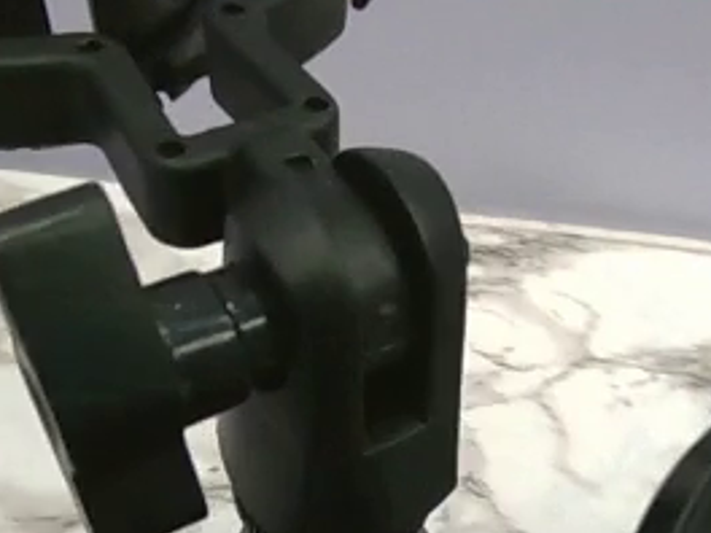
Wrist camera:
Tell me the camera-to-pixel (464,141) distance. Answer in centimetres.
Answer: 52 centimeters
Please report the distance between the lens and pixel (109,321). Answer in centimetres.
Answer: 10 centimeters
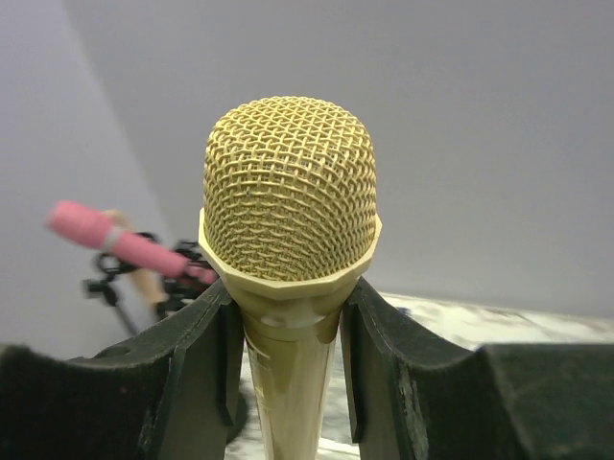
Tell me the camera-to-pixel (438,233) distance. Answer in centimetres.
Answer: 71 centimeters
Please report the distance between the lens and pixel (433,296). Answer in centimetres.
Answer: 80 centimeters
